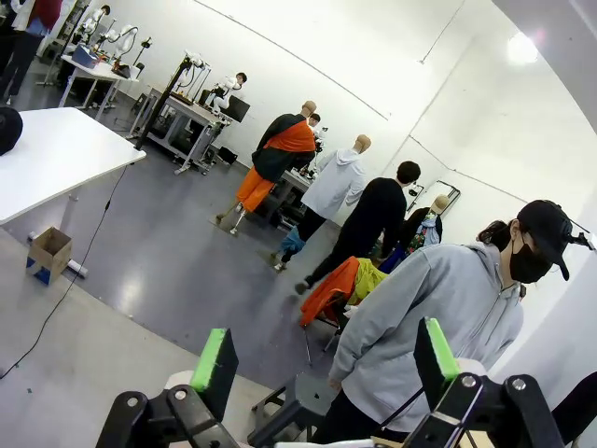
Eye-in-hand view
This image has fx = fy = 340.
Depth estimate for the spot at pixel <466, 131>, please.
5.48m.

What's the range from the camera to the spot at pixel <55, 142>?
1.12m.

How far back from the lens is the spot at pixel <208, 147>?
5.02m.

